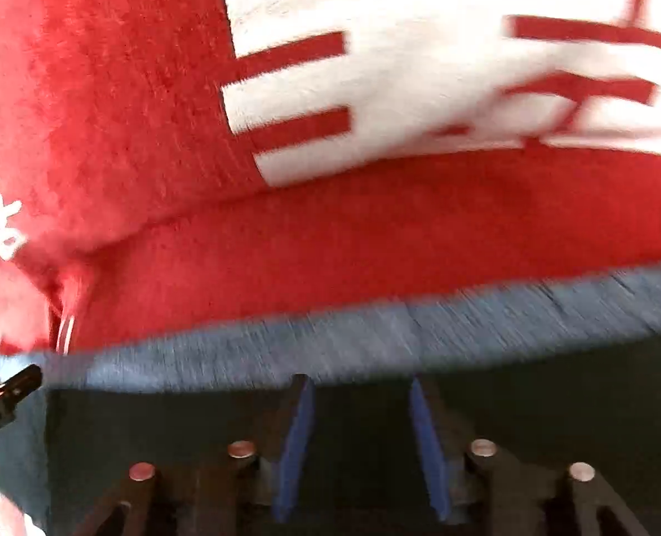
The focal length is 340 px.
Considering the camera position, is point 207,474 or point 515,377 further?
point 515,377

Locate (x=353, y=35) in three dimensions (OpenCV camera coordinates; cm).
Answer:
(0.6, -8.4, 10.2)

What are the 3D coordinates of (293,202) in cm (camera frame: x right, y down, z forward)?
(-2.5, -4.3, 22.3)

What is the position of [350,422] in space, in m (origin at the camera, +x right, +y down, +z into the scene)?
(0.008, 0.072, 0.148)

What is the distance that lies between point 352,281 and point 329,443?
0.088m

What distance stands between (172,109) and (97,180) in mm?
60

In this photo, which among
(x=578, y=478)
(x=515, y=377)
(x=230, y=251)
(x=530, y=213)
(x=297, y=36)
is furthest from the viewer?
(x=230, y=251)

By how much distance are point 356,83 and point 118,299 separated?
25.1 cm

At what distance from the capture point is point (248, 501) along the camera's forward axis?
0.205 ft

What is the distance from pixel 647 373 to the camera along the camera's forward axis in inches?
4.46

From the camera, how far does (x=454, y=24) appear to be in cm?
9.7

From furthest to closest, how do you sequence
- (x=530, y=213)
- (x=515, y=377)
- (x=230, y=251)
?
(x=230, y=251) > (x=530, y=213) > (x=515, y=377)

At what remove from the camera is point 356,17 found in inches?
3.77

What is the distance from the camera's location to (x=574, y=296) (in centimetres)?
14.8

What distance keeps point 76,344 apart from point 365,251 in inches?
11.57

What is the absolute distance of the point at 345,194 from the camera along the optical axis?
8.44 inches

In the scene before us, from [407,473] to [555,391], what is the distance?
0.263 feet

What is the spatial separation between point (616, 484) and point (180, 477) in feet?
0.613

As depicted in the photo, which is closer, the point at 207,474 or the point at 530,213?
the point at 207,474

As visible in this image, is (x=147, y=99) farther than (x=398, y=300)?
No

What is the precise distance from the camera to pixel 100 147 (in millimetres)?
127

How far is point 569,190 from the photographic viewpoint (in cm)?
17.3

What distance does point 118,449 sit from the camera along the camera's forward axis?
18.0cm
